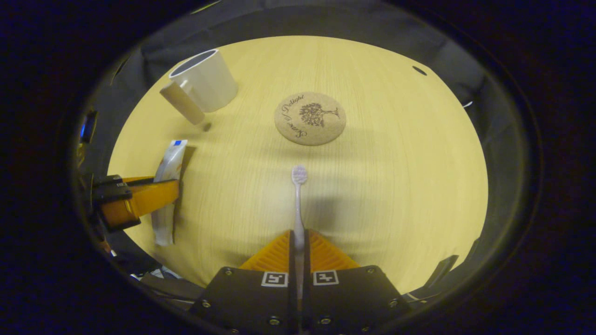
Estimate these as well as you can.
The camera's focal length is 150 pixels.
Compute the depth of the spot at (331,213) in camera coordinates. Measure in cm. 14.5
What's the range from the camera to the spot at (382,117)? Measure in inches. 7.0
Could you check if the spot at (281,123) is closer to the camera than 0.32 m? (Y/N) Y
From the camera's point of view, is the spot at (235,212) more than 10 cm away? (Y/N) Y
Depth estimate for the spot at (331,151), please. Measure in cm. 16.3
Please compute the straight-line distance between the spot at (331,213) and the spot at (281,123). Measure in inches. 5.0
